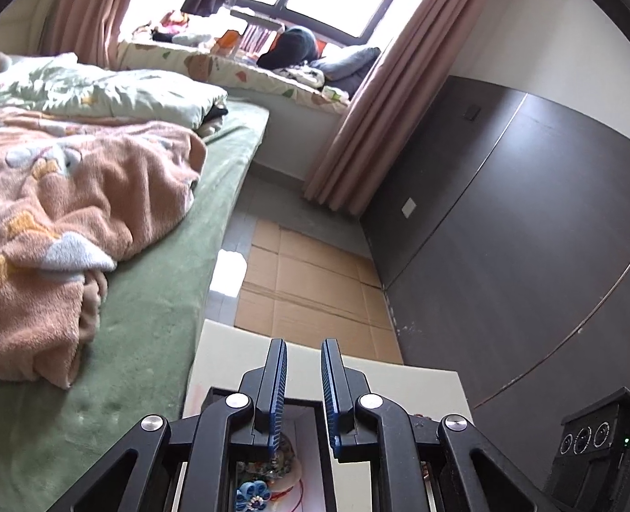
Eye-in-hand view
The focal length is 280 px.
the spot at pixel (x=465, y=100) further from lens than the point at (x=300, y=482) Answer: yes
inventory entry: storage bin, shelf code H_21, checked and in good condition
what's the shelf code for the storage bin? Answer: the shelf code is H_21.
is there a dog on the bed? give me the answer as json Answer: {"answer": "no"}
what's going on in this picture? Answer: a black two-fingered gripper is held over a pale tabletop in a bedroom, with an unmade bed on the left and a dark wall panel on the right.
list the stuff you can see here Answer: there's a bed with a green sheet, a fuzzy blanket, a pillow, pinkish curtains, a window, flattened cardboard, a pale tabletop, an open container with small parts in it, a black device with round dials and a black gripper.
